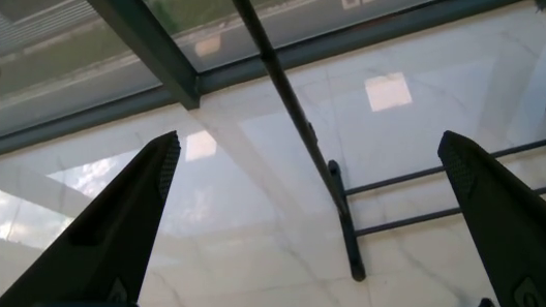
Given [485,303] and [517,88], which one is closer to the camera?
[485,303]

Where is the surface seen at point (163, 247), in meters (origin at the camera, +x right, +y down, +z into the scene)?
(-0.416, 0.360, 1.295)

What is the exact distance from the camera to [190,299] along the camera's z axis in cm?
117.5

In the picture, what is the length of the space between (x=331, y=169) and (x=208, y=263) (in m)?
0.551

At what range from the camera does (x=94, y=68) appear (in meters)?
1.539

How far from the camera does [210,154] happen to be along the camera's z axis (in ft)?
4.733

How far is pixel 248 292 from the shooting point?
44.44 inches

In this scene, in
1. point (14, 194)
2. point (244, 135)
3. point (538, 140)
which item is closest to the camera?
point (538, 140)

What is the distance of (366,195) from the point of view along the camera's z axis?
45.76 inches

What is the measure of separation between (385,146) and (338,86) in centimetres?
35.0

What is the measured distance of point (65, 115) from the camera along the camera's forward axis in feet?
5.825

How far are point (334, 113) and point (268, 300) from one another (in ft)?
2.430

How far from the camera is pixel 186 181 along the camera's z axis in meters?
1.411

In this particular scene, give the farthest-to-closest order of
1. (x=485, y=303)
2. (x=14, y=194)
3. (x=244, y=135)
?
(x=14, y=194), (x=244, y=135), (x=485, y=303)

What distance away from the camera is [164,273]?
1.245 m

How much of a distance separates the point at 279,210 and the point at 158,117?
81.6 centimetres

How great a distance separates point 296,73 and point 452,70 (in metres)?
0.638

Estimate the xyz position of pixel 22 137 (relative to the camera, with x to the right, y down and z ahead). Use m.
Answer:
(-1.334, -0.083, 1.808)

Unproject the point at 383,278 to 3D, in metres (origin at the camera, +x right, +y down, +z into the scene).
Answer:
(0.338, 0.385, 1.030)

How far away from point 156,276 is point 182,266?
10.8cm

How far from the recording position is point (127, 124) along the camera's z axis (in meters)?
1.693

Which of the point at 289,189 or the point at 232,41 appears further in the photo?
the point at 232,41

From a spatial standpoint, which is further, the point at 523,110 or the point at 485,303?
the point at 523,110
